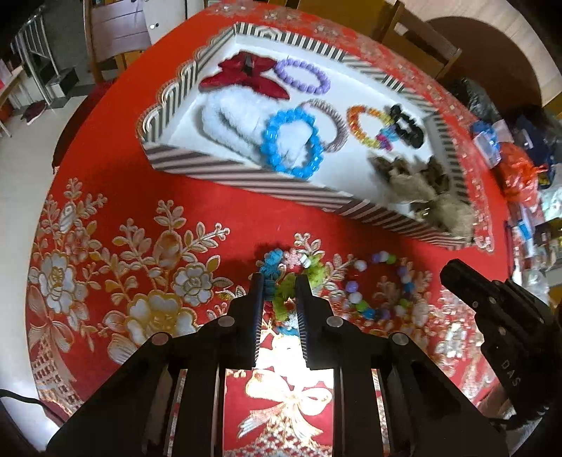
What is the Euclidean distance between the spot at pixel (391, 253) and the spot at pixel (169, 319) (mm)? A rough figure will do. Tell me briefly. Just about 184 mm.
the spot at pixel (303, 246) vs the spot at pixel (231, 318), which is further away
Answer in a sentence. I'd go with the spot at pixel (303, 246).
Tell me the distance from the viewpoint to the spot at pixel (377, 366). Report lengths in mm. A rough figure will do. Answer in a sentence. The spot at pixel (377, 366) sits about 63 mm away.
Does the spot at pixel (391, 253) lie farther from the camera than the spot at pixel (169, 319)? Yes.
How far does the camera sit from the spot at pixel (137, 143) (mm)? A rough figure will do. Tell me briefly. Depth: 143 mm.
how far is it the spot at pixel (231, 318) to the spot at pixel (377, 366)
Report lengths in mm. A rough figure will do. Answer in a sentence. I get 60 mm.
